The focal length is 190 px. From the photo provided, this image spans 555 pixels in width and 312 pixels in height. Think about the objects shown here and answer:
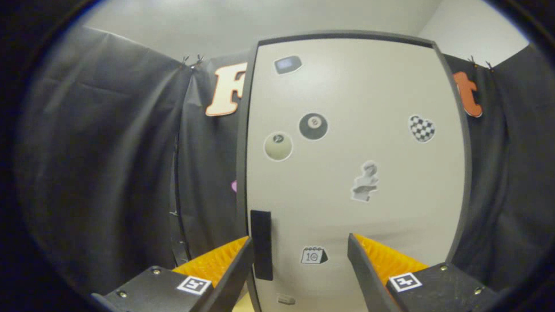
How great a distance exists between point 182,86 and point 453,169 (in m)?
1.13

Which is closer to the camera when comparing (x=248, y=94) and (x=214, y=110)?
(x=248, y=94)

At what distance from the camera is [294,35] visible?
0.29 m

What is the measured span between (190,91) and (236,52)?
0.34m

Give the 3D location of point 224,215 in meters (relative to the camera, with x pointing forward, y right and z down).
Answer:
(0.730, -0.228, 0.279)

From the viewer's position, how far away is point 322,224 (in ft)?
0.77

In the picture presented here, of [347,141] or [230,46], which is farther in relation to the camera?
[230,46]

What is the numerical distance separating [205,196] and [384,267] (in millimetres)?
805

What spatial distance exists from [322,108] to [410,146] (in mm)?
141

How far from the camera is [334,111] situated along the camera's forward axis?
9.77 inches

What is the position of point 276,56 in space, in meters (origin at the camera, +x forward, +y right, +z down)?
(0.291, -0.008, -0.204)

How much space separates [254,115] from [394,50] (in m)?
0.28

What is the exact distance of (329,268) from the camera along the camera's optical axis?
22.2cm

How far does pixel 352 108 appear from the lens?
24.1cm

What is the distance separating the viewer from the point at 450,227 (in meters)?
0.17

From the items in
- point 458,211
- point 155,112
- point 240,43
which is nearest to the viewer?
point 458,211

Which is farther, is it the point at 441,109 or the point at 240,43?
the point at 240,43

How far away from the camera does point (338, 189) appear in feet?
0.77

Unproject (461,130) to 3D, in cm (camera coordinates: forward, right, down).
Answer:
(18.2, 28.0, -5.2)

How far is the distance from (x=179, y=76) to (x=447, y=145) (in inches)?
44.29

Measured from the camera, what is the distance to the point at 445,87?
0.19 m

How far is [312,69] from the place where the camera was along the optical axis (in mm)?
266

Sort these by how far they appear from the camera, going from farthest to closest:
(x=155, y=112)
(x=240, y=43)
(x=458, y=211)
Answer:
(x=240, y=43)
(x=155, y=112)
(x=458, y=211)
